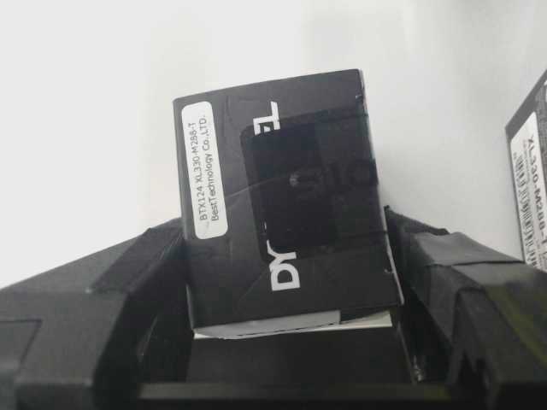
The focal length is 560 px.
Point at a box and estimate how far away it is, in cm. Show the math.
Position in the image: (284, 226)
Edges: (182, 220), (376, 191)
Apparent size = √((376 − 182)² + (220 − 191)²) = 196 px
Physical size ≈ 4.6 cm
Depth = focal length × physical size / apparent size = 560 × 4.6 / 196 = 13.1 cm
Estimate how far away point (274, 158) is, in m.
0.130
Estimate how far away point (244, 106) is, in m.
0.134
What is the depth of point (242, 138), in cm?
13.3
